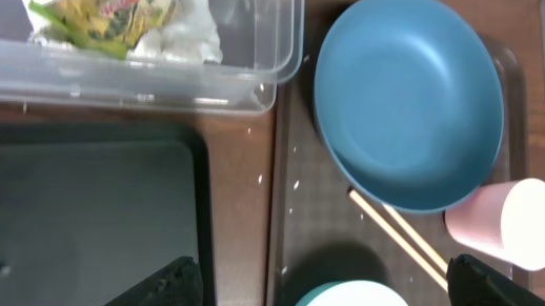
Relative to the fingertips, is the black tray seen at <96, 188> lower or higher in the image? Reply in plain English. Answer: The black tray seen at <96, 188> is higher in the image.
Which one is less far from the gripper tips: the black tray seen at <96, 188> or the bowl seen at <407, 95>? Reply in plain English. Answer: From the fingertips, the nearer of the black tray seen at <96, 188> and the bowl seen at <407, 95> is the black tray.
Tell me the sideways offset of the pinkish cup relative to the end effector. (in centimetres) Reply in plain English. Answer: The sideways correction needed to align the end effector with the pinkish cup is 15.3 cm right.
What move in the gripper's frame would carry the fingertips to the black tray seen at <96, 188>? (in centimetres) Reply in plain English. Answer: Measured from the fingertips in the gripper's frame, the black tray seen at <96, 188> lies 16.9 cm left, 6.3 cm down and 14.4 cm forward.
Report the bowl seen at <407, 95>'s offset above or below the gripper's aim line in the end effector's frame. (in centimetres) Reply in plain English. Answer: The up/down move of the end effector in its own frame that lines it up with the bowl seen at <407, 95> is 3.1 cm down.
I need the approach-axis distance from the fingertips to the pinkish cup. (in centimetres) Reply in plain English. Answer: To be level with the pinkish cup, the gripper must still advance 16.0 cm.
